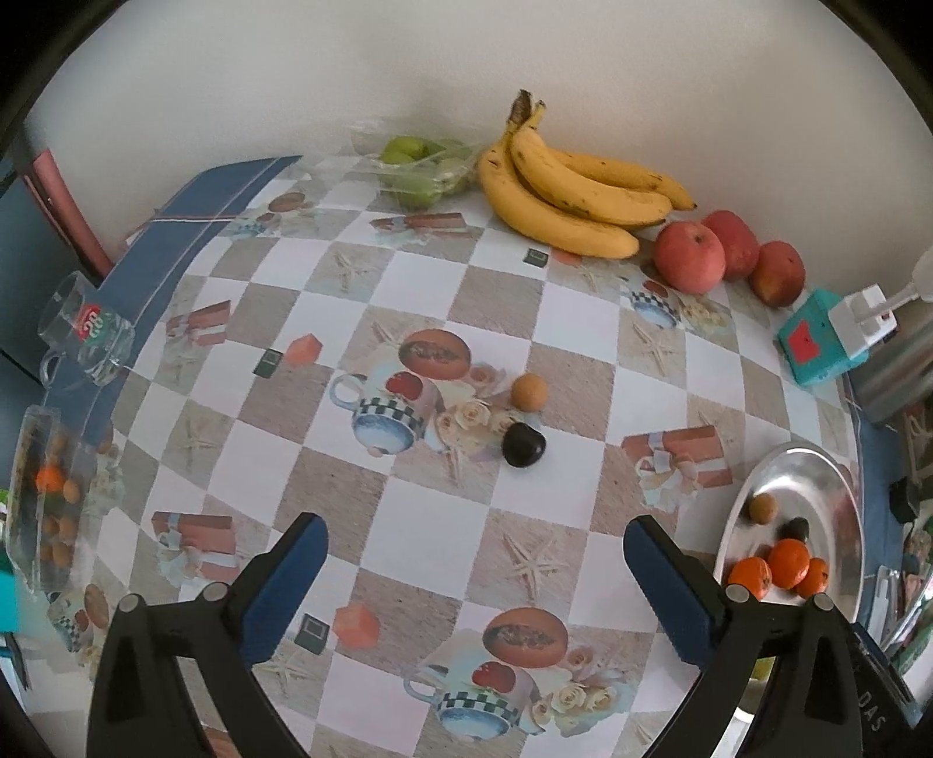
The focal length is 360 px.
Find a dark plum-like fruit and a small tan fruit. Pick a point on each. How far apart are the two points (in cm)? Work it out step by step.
Dark plum-like fruit: at (522, 445), depth ≈ 21.6 cm
Small tan fruit: at (528, 393), depth ≈ 22.9 cm
Difference across the image ≈ 3.3 cm
Depth difference = 22.9 - 21.6 = 1.3 cm
Total distance = sqrt(difference across the image^2 + depth difference^2) = sqrt(3.3^2 + 1.3^2) = 3.5 cm
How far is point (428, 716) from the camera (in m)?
0.163
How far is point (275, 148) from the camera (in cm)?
38.3
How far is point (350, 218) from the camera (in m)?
0.320
